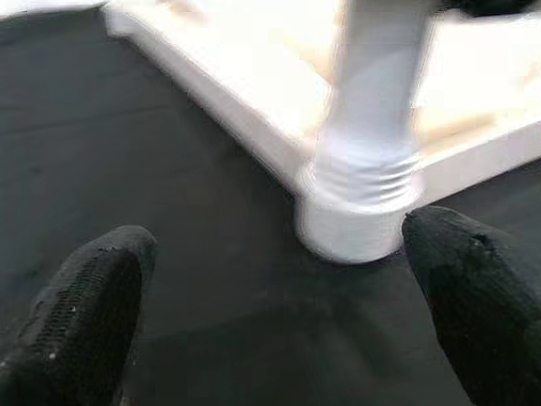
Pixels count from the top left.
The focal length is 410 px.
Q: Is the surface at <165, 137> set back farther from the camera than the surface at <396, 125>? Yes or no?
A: yes
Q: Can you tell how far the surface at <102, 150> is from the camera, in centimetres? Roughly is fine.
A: Roughly 27 centimetres.
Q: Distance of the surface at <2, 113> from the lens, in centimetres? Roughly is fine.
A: It's about 30 centimetres away.
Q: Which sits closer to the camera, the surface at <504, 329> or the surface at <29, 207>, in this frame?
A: Should be the surface at <504, 329>.
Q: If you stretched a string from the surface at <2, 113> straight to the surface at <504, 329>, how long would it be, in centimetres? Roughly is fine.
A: The distance is about 35 centimetres.
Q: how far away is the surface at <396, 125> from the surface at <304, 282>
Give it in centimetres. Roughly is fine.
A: It's about 8 centimetres.
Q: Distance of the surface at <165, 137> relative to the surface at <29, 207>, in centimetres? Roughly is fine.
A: About 10 centimetres, straight-line.
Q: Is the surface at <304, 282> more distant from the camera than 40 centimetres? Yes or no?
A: no
